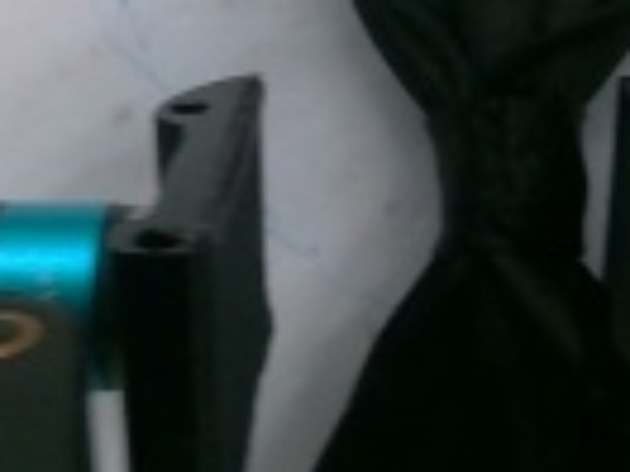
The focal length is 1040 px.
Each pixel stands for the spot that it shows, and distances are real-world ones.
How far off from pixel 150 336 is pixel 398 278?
48mm

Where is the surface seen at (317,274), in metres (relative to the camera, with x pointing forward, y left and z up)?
(0.118, 0.000, -0.004)

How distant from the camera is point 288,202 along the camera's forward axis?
0.391 ft

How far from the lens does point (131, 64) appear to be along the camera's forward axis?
0.404 feet

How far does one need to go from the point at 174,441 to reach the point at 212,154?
23 millimetres

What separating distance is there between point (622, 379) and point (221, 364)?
3.5 centimetres

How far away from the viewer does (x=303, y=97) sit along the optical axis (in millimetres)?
120

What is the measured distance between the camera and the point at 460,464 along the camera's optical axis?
9.1 cm

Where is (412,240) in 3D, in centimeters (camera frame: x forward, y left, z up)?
(11.7, -1.1, 0.0)

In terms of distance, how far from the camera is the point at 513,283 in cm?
9.0

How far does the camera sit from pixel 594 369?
89 millimetres

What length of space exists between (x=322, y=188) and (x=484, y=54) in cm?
3.3

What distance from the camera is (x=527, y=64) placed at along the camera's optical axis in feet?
0.30

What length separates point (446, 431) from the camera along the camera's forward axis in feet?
0.30

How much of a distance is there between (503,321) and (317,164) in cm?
3.7

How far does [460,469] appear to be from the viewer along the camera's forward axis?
0.298ft

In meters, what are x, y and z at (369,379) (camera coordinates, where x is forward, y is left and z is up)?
(0.094, -0.005, -0.012)
